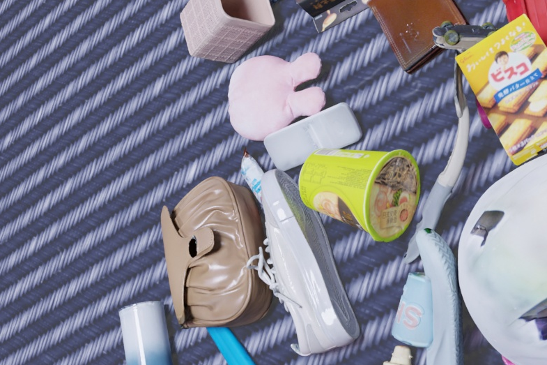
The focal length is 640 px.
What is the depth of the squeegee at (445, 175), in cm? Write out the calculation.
Edges: (459, 66), (407, 263)
True size across the view ≈ 23.3 cm
Size in pixels = √((459 − 407)² + (263 − 66)²) = 204 px
Depth = focal length × true size / size in pixels = 640 × 23.3 / 204 = 73.1 cm
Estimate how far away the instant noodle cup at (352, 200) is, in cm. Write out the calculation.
Edges: (299, 194), (420, 194)
True size across the view ≈ 15.0 cm
Size in pixels = 420 − 299 = 121 px
Depth = focal length × true size / size in pixels = 640 × 15.0 / 121 = 79.3 cm
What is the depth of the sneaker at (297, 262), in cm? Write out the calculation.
Edges: (266, 172), (329, 350)
True size across the view ≈ 24.2 cm
Size in pixels = √((329 − 266)² + (350 − 172)²) = 189 px
Depth = focal length × true size / size in pixels = 640 × 24.2 / 189 = 81.9 cm
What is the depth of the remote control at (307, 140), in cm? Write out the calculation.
Edges: (269, 156), (356, 117)
True size across the view ≈ 12.8 cm
Size in pixels = √((356 − 269)² + (156 − 117)²) = 95 px
Depth = focal length × true size / size in pixels = 640 × 12.8 / 95 = 86.2 cm
